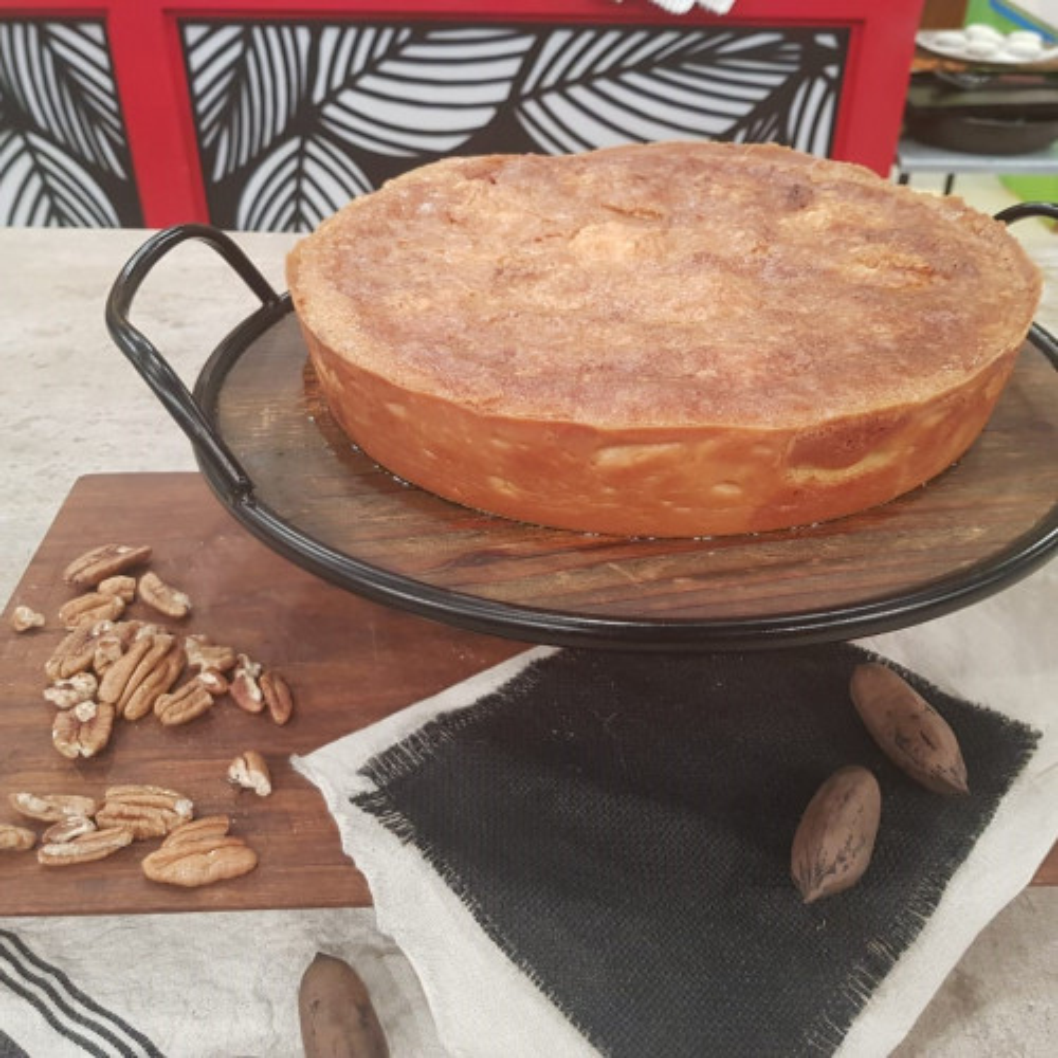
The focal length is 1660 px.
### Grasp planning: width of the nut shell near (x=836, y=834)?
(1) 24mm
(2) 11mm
1

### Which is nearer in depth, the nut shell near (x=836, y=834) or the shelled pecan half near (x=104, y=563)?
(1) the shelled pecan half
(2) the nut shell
2

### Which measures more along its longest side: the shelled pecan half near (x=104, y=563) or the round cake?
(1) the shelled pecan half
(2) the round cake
2

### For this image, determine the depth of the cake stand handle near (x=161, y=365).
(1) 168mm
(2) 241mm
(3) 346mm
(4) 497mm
4

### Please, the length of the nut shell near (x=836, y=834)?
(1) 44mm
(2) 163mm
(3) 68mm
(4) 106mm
1

